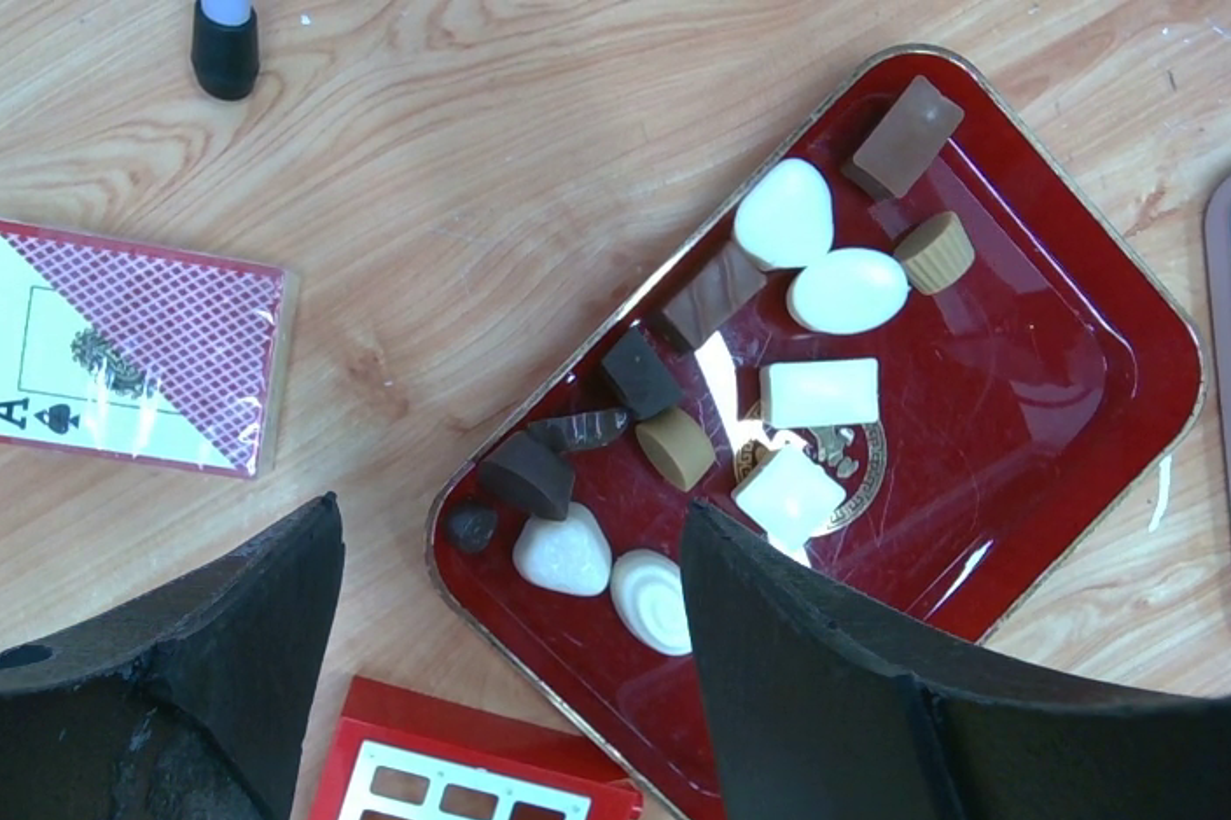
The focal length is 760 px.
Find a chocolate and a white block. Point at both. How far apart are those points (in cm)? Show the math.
Chocolate: pixel (897, 152), depth ≈ 24.1 cm
White block: pixel (820, 394), depth ≈ 24.4 cm
Difference across the image ≈ 8.1 cm
Depth difference = 24.4 - 24.1 = 0.3 cm
Distance = √(difference across the image² + depth difference²) = √(8.1² + 0.3²) = 8.1 cm
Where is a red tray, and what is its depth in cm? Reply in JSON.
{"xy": [1041, 362], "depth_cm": 26.6}
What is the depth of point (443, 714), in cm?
24.8
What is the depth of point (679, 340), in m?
0.244
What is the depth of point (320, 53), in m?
0.242
